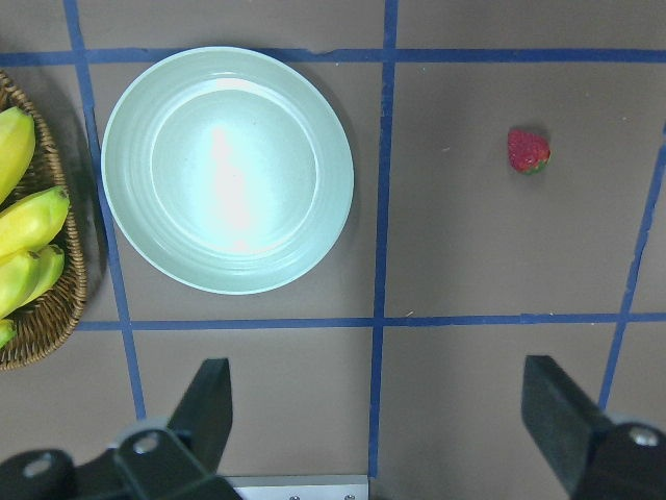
The horizontal and vertical correction to target the strawberry is five inches right and three inches up.
The approach depth from the fingertips to the strawberry is about ten inches.
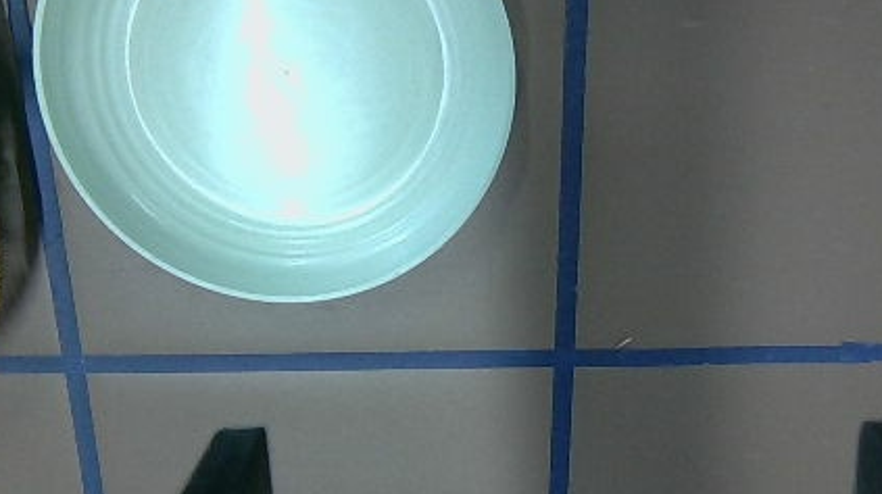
The horizontal and vertical correction to target the pale mint plate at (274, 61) is four inches left and two inches up.
The approach depth from the fingertips to the pale mint plate is about eleven inches.
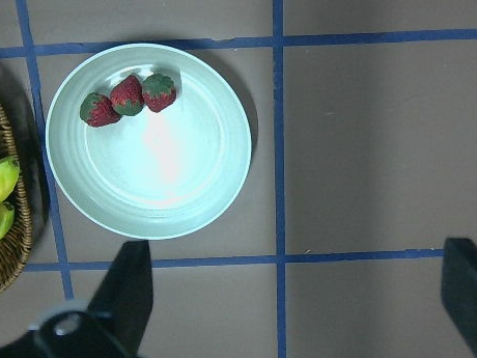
The approach depth from the fingertips to the plate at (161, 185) is about thirteen inches.
